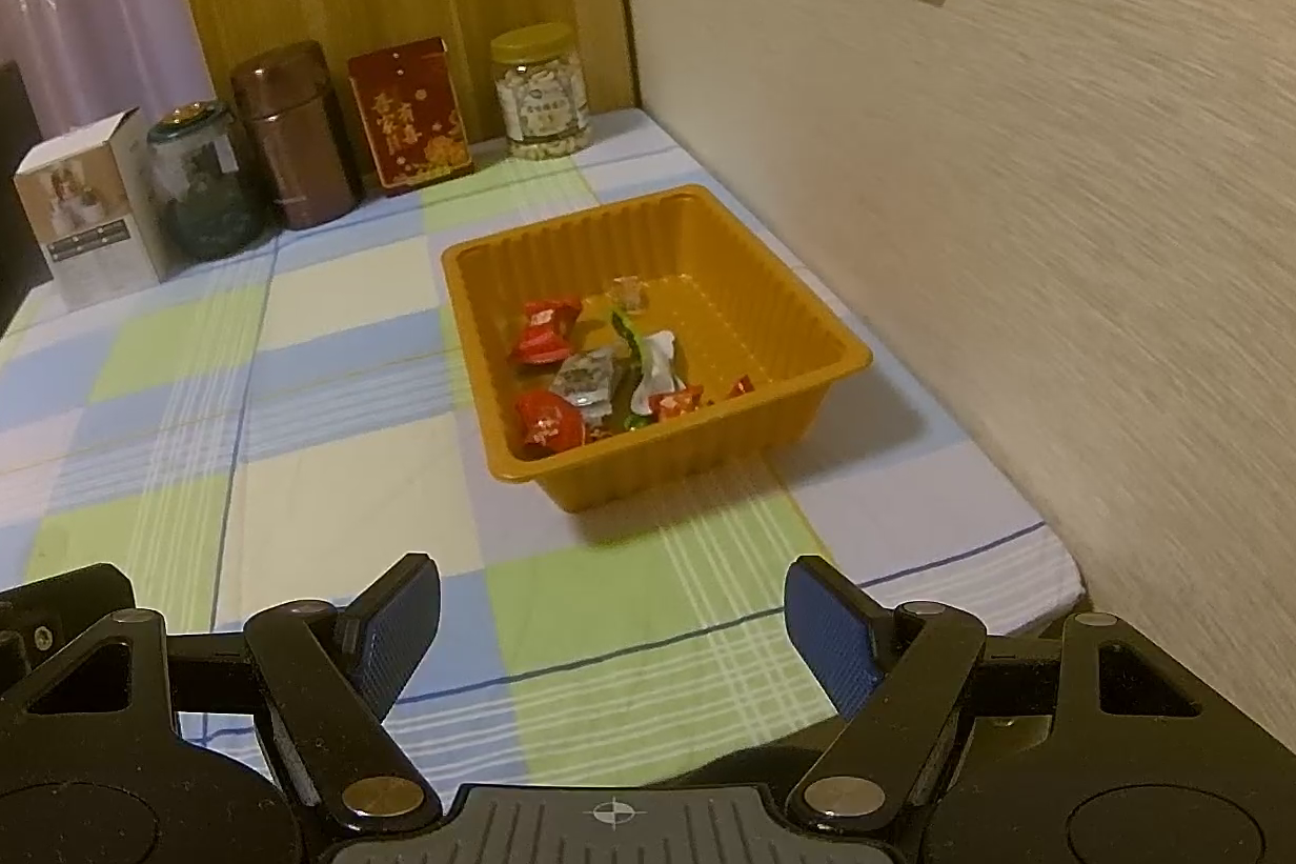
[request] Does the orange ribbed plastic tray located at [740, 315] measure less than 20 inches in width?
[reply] Yes
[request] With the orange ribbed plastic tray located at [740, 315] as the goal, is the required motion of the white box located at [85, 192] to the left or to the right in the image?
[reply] Right
